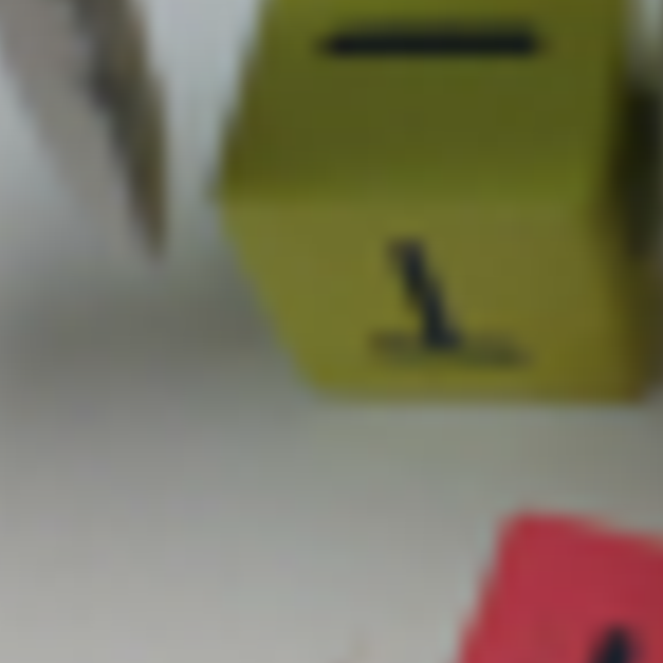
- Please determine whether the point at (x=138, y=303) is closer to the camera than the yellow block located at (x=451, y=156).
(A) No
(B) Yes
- (A)
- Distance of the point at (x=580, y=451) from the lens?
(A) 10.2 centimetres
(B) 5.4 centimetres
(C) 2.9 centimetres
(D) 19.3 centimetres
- (D)
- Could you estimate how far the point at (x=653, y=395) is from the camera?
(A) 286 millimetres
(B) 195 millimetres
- (B)
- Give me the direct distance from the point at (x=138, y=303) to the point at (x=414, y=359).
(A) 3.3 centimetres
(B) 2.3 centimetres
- (A)
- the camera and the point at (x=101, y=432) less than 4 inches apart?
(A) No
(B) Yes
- (A)
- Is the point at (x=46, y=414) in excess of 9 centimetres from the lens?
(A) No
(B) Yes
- (B)
